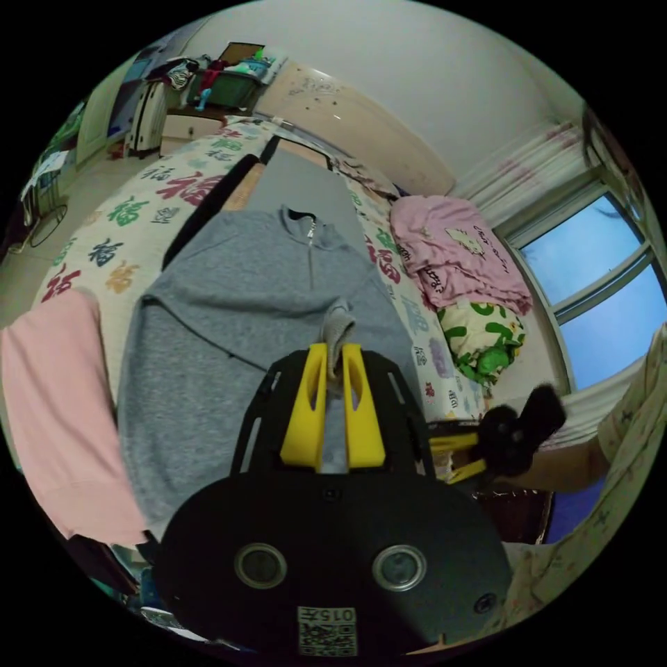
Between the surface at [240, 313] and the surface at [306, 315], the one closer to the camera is the surface at [240, 313].
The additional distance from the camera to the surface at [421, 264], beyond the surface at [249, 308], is 53.7 centimeters.
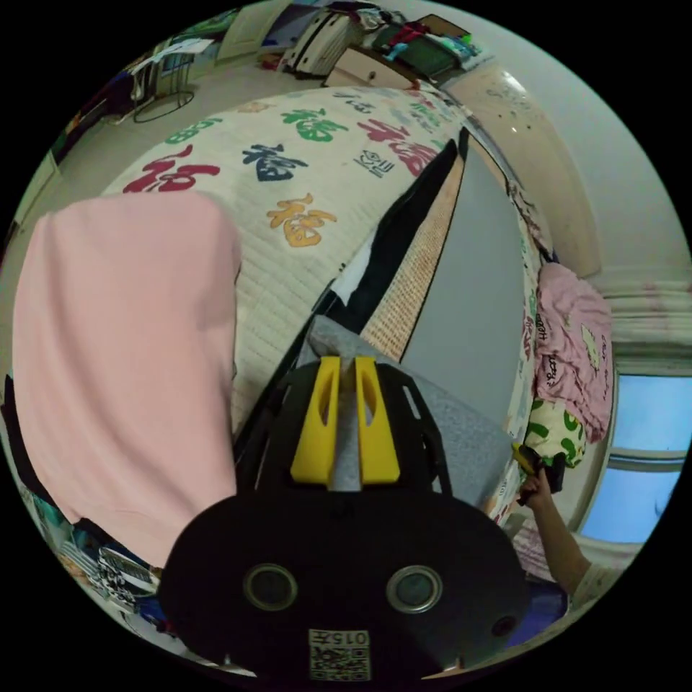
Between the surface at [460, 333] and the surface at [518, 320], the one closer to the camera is the surface at [460, 333].
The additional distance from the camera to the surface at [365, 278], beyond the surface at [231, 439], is 7.9 centimeters.
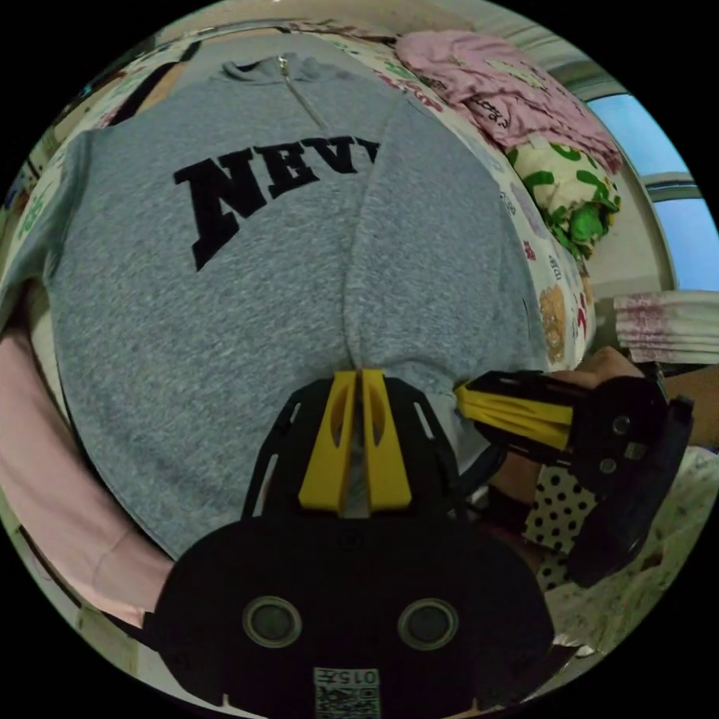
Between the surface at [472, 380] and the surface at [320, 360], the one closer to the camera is the surface at [320, 360].
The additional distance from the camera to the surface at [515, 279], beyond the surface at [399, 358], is 11.4 centimeters.
